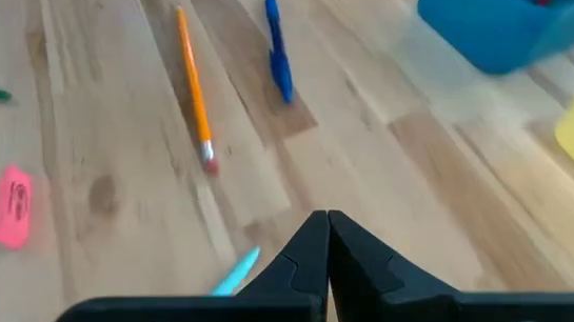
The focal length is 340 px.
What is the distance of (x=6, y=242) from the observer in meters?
0.198

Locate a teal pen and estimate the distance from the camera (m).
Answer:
(235, 273), 0.193 m

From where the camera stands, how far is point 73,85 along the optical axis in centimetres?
27.7

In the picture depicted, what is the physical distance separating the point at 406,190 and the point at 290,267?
17.1 centimetres

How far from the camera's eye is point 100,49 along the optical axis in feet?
0.980

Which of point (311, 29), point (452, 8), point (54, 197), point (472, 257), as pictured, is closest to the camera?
point (472, 257)

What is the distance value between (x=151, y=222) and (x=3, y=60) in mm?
214

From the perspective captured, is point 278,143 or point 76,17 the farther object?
point 76,17

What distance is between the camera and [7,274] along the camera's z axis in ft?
0.650

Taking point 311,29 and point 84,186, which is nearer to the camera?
point 84,186

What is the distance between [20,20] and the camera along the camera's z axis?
322mm

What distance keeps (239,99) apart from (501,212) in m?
0.198

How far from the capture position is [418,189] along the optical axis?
22.0 cm

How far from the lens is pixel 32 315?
0.610 feet

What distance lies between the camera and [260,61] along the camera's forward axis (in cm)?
28.7

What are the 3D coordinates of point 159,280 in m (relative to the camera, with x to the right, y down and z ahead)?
(-0.072, 0.068, 0.194)

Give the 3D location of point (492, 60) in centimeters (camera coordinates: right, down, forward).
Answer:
(16.2, -7.9, 26.3)

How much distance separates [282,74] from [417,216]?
0.144 meters
